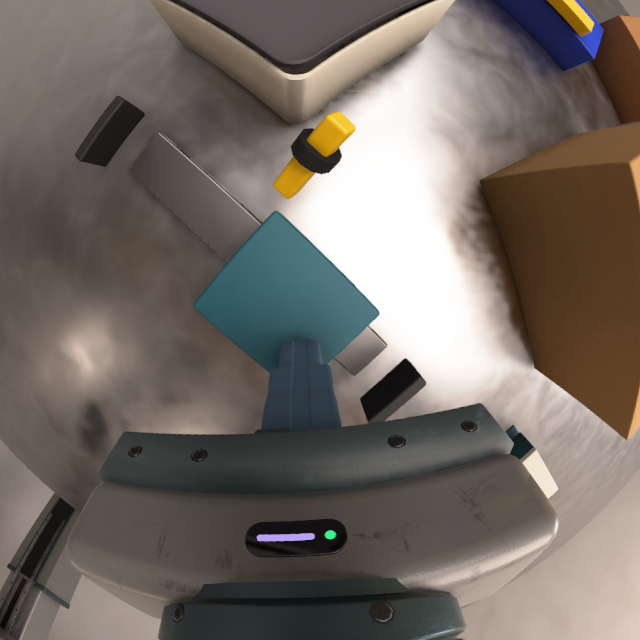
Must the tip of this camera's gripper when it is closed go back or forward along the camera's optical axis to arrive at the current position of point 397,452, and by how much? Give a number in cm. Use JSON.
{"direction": "back", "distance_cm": 9.9}

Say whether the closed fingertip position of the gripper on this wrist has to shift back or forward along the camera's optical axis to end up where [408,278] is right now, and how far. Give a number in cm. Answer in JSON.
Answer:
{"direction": "forward", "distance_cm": 6.9}

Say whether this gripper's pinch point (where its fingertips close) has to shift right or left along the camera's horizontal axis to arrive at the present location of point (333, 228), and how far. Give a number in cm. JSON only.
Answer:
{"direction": "right", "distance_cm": 2.1}

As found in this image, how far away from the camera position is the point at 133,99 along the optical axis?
164 mm

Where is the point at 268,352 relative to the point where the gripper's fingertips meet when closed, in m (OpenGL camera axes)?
(-0.019, 0.002, 0.001)

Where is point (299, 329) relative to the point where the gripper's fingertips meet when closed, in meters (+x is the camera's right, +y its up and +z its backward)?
(-0.001, 0.015, 0.004)

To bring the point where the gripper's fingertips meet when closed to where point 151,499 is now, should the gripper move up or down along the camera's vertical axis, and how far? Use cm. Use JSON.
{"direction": "down", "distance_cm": 2.1}

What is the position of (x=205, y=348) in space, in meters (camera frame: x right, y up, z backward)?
(-0.099, -0.025, -0.239)

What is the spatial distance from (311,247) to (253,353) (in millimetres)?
67

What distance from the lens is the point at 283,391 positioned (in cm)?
11.3

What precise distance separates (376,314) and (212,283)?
0.091 m

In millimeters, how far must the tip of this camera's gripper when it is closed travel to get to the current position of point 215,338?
108

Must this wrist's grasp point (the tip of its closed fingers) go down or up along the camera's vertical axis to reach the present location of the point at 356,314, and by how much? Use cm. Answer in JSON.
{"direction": "up", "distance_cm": 2.3}

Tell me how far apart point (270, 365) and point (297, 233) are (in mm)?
75

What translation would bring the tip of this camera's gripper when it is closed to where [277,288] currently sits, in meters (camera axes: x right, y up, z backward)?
(-0.012, 0.037, 0.012)

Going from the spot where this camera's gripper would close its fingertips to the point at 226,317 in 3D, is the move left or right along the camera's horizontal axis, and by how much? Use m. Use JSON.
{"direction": "left", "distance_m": 0.041}

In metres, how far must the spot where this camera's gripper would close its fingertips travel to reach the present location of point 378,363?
0.112

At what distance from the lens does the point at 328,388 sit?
0.113 m

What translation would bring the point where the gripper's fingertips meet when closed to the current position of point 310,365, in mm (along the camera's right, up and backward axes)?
(6, 0, 32)

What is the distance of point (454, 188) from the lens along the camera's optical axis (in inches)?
8.25
